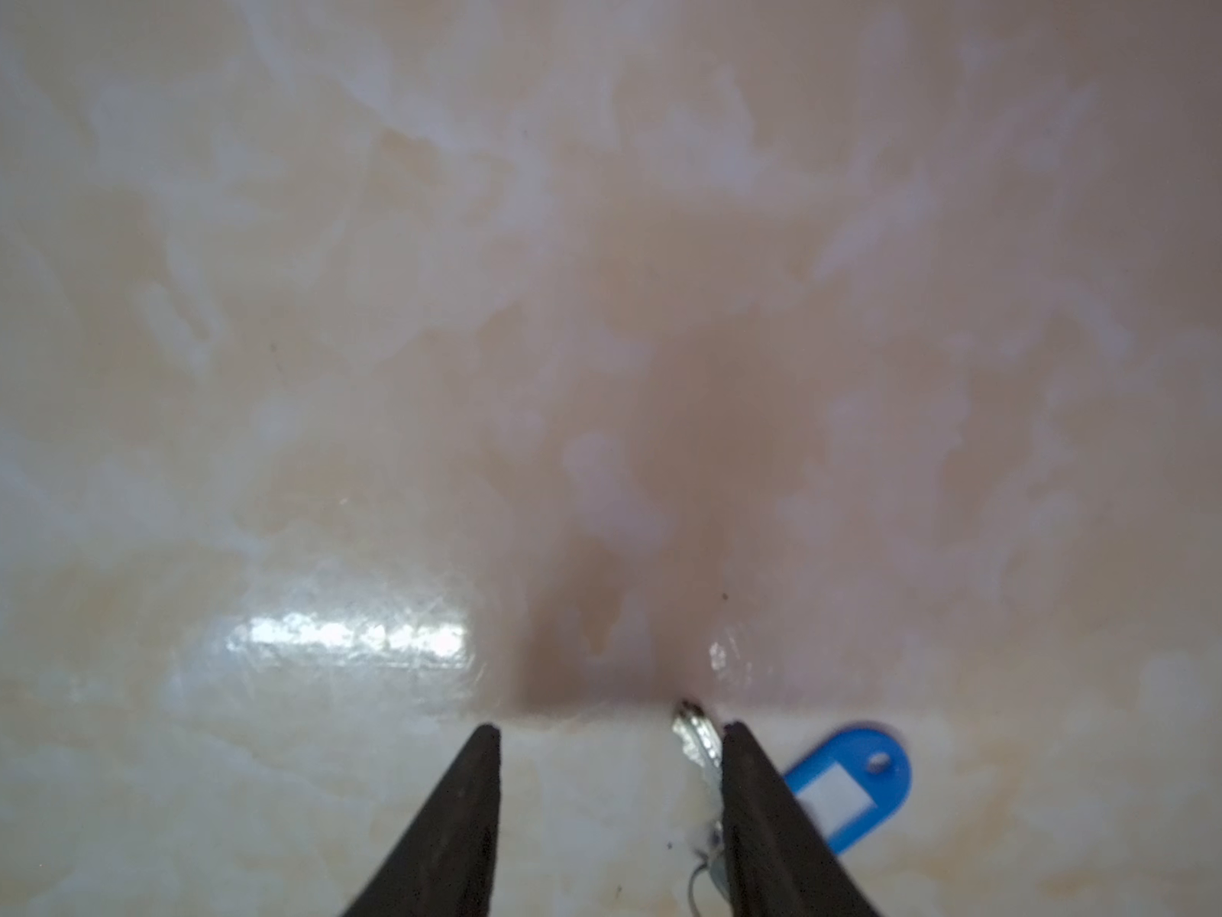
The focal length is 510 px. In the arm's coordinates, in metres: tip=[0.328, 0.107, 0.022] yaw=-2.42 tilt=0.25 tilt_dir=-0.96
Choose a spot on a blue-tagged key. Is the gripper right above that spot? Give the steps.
Blue-tagged key: at (699, 736)
Spot straight below the gripper: (601, 703)
Error right in the picture: about 0.021 m
Error up in the picture: about -0.008 m
Picture right, in the arm's axes = (cos(yaw), sin(yaw)) = (cos(-2.42), sin(-2.42)) = (-0.751, -0.661)
Picture up, in the arm's axes = (-sin(yaw), cos(yaw)) = (0.661, -0.751)
Move = error right * picture right + error up * picture up = 0.021 * (-0.751, -0.661) + (-0.008) * (0.661, -0.751) = (-0.021, -0.008) m
Goal = tip + move = (0.328, 0.107) + (-0.021, -0.008) = (0.307, 0.099) m
Distance to move = sqrt((-0.021)^2 + (-0.008)^2) = 0.022 m
Lined up (within 0.02 m)? 0.022 >= 0.02, so no
